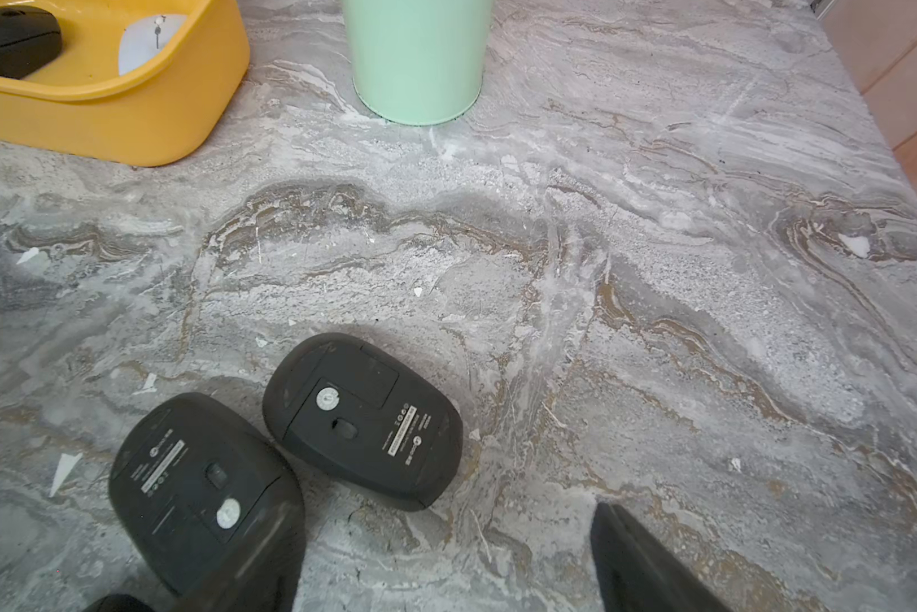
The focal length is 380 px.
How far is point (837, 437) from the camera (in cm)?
22.0
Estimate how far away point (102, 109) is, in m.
0.22
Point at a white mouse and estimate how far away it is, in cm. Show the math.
Pixel: (147, 36)
Edge pixels: (118, 57), (179, 14)
Size in the image = √((179 − 118)² + (57 − 14)²) = 75 px
Real size ≈ 5.6 cm
Depth = focal length × real size / size in the image = 380 × 5.6 / 75 = 28.4 cm
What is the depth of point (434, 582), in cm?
18.1
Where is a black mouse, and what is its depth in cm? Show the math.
Pixel: (354, 413)
Edge pixels: (276, 370), (457, 466)
Size in the image = √((457 − 276)² + (466 − 370)²) = 205 px
Real size ≈ 9.9 cm
Depth = focal length × real size / size in the image = 380 × 9.9 / 205 = 18.4 cm
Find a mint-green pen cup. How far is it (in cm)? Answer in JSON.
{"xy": [418, 20], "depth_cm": 23.8}
